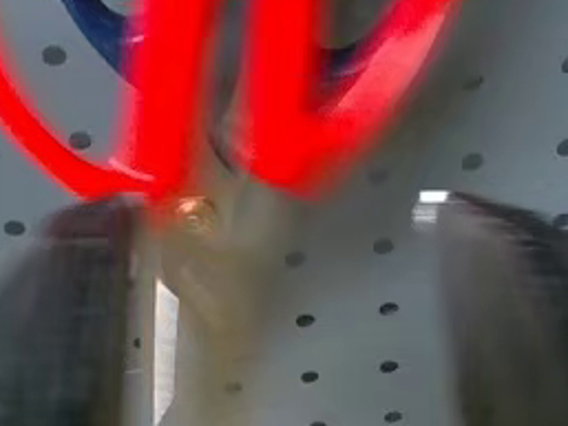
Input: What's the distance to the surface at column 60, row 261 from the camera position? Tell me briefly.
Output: The distance between the lens and the surface at column 60, row 261 is 83 mm.
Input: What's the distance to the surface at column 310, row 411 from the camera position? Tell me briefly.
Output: The distance between the lens and the surface at column 310, row 411 is 285 mm.
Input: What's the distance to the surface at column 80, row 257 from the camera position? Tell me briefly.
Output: The distance between the lens and the surface at column 80, row 257 is 84 mm.
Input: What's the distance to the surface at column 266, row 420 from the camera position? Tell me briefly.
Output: The distance between the lens and the surface at column 266, row 420 is 286 mm.
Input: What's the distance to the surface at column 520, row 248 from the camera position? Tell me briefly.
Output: The distance between the lens and the surface at column 520, row 248 is 90 mm.
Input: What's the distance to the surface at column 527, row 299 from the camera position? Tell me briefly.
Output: The distance between the lens and the surface at column 527, row 299 is 85 mm.
